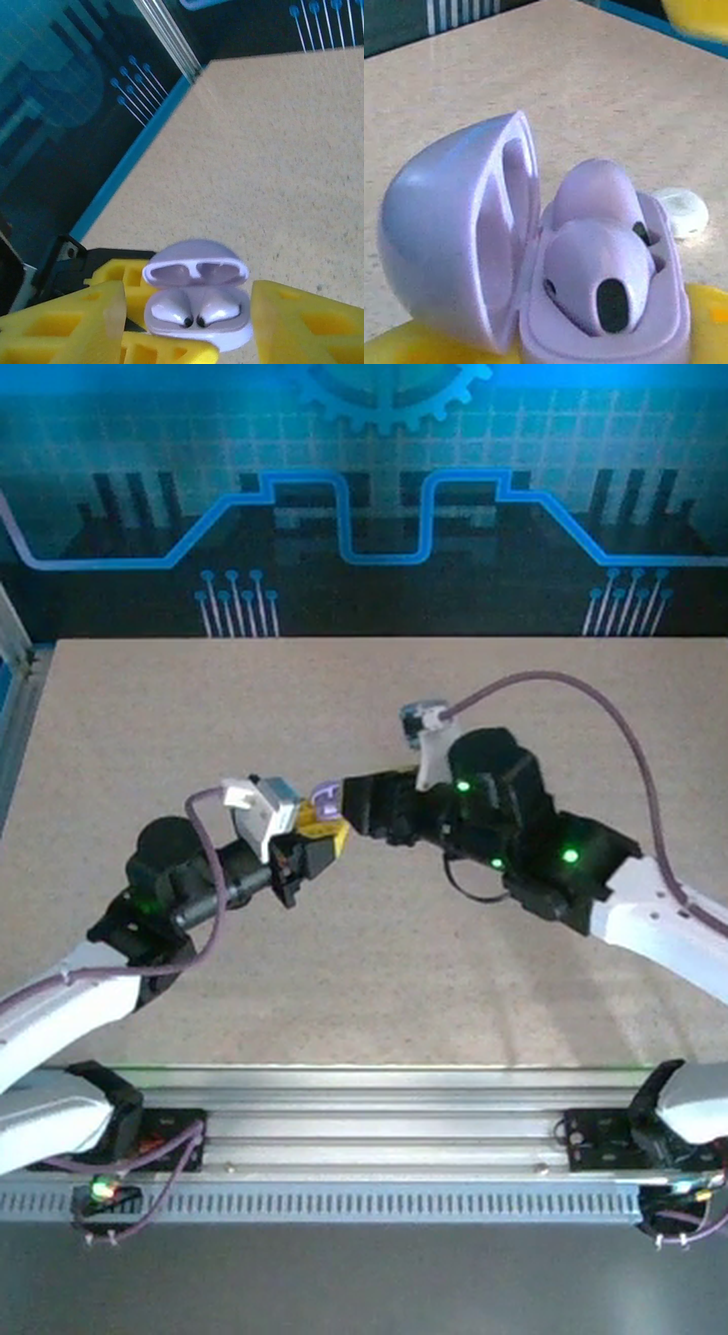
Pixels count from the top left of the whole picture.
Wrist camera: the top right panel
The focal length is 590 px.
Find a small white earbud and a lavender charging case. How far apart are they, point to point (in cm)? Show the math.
Small white earbud: at (682, 210), depth ≈ 46.0 cm
Lavender charging case: at (604, 352), depth ≈ 6.1 cm
Gap in the image plane ≈ 8.6 cm
Depth gap = 46.0 − 6.1 = 39.9 cm
Total distance = √(gap in the image plane² + depth gap²) = √(8.6² + 39.9²) = 40.8 cm
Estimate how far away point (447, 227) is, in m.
0.060
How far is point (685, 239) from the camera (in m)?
0.461
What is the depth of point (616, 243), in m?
0.067
